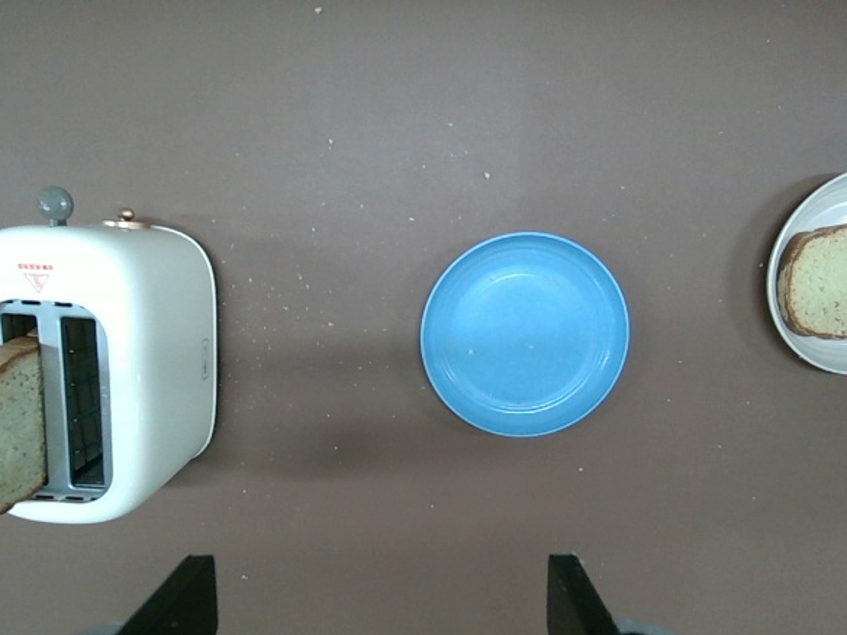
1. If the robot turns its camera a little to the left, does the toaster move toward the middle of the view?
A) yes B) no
A
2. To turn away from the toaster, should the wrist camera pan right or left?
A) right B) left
A
